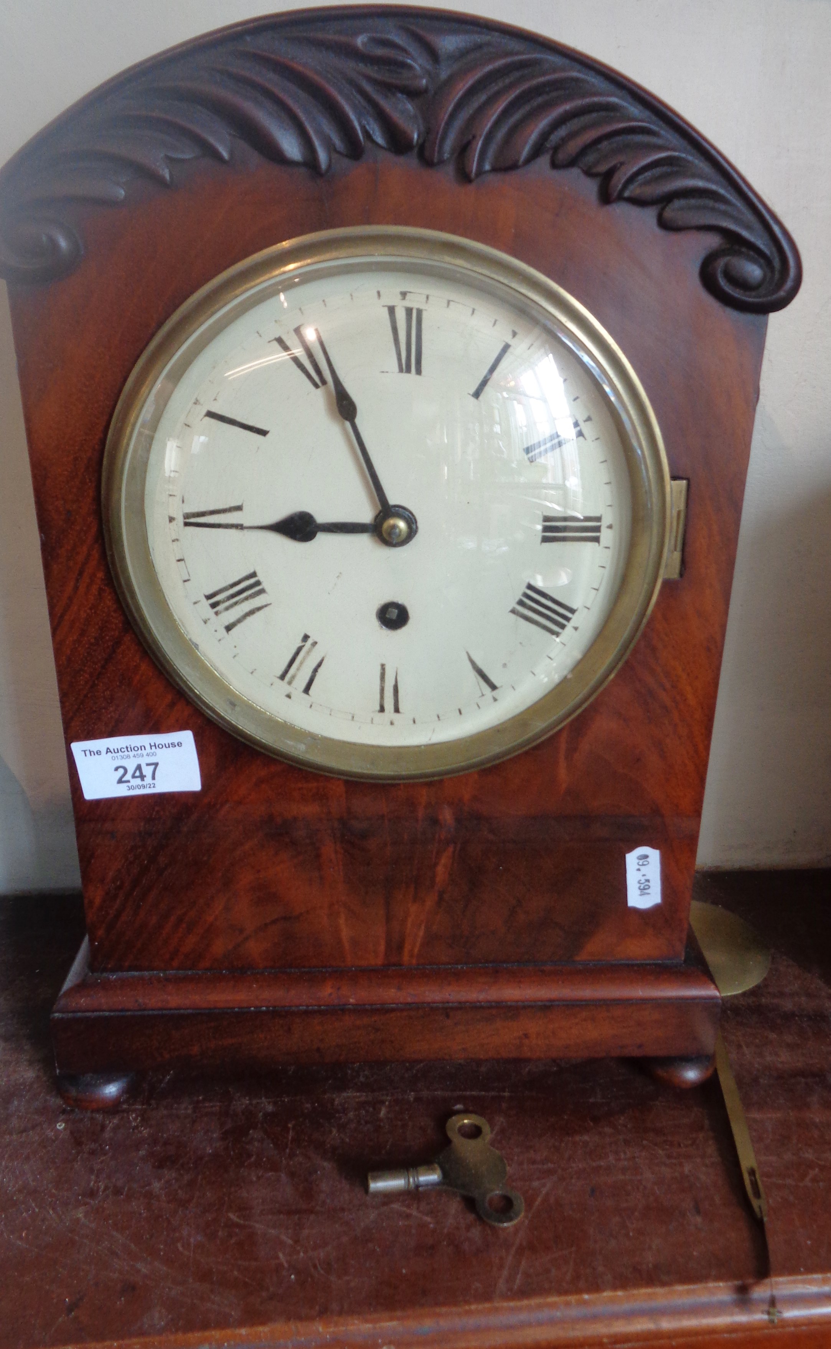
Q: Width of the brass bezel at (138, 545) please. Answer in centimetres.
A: about 20.2 centimetres
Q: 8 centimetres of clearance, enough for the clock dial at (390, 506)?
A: no
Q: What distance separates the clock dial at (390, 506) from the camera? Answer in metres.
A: about 0.386 metres
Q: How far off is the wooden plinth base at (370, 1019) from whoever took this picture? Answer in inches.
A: about 17.2 inches
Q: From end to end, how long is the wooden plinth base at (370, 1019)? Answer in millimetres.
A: about 271 millimetres
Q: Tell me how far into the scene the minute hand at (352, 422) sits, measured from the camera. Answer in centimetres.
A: about 38.0 centimetres
